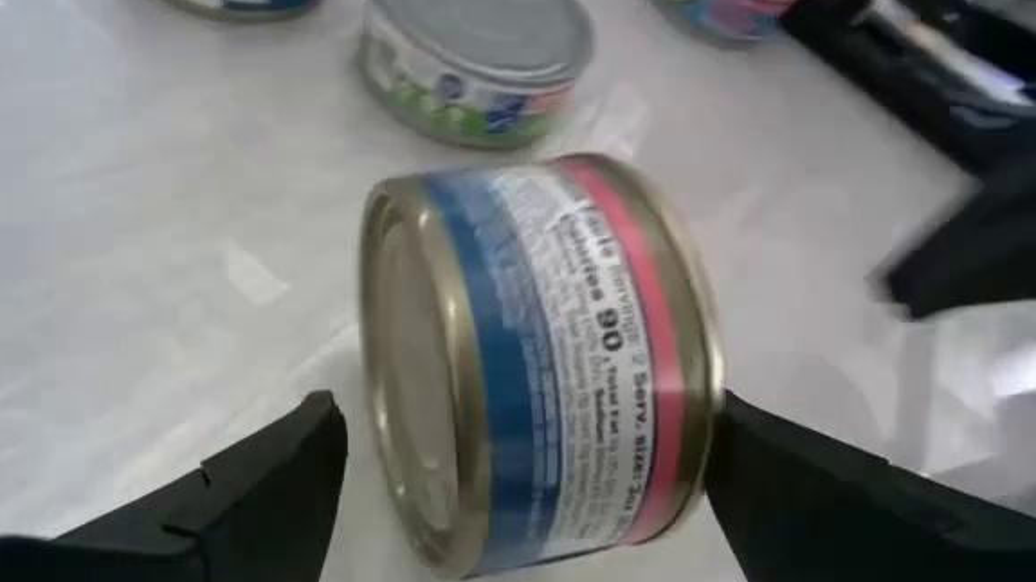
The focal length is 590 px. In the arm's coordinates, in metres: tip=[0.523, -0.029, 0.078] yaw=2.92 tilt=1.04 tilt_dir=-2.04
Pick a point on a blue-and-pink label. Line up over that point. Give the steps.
Blue-and-pink label: at (568, 354)
Where the gripper would land: (518, 422)
Offset right in the picture: about -0.006 m (measured parallel to the ground, though from here the point appears right of the landing spot)
Offset up in the picture: about -0.003 m
Picture right, in the arm's axes = (cos(yaw), sin(yaw)) = (cos(2.92), sin(2.92)) = (-0.976, 0.220)
Picture up, in the arm's axes = (-sin(yaw), cos(yaw)) = (-0.220, -0.976)
Move = offset right * picture right + offset up * picture up = -0.006 * (-0.976, 0.220) + (-0.003) * (-0.220, -0.976) = (0.007, 0.002) m
Goal = tip + move = (0.523, -0.029) + (0.007, 0.002) = (0.530, -0.027) m
Distance to move = sqrt(0.007^2 + 0.002^2) = 0.007 m
Lined up before moving (within 0.02 m)? 0.007 < 0.02, so yes
